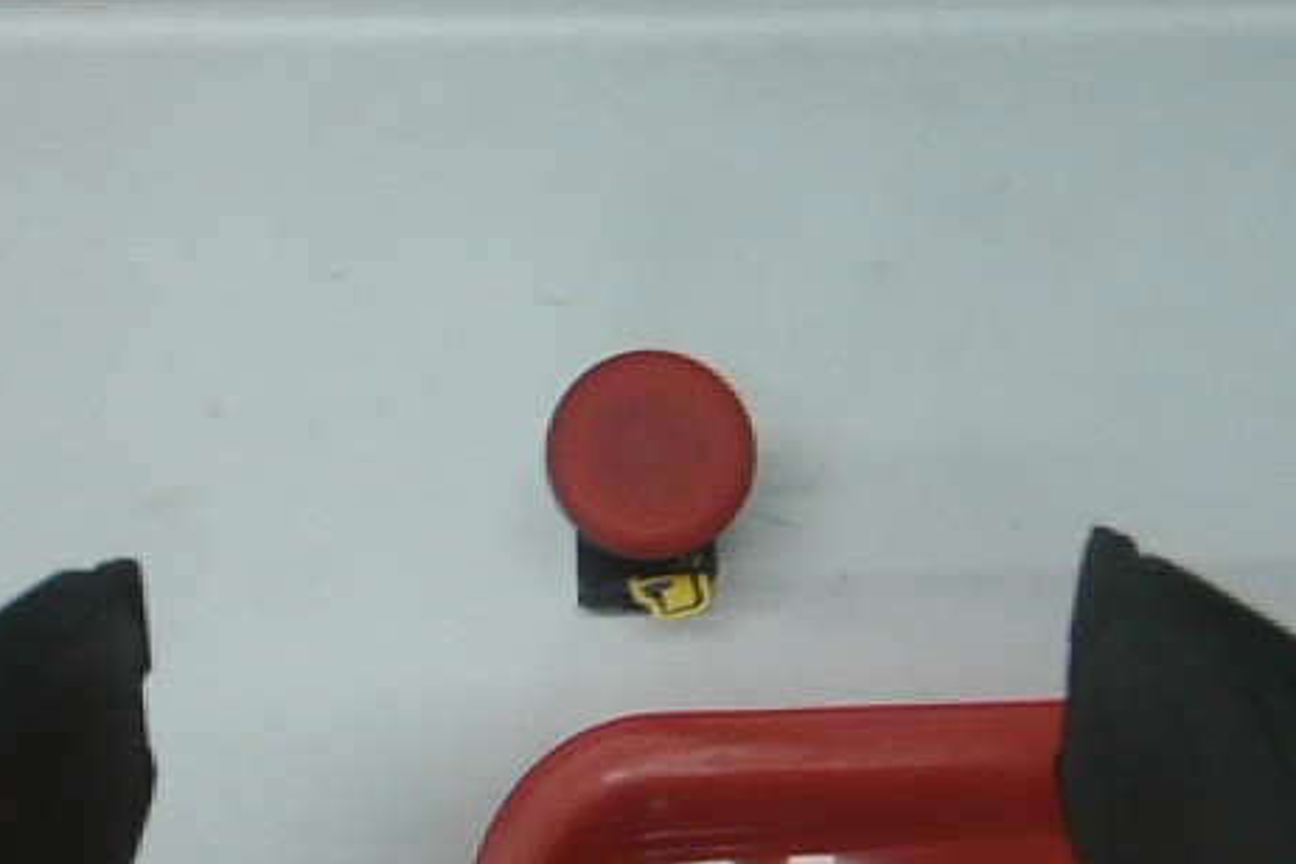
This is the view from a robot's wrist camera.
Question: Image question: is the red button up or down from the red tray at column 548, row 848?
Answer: up

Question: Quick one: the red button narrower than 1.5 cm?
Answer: No.

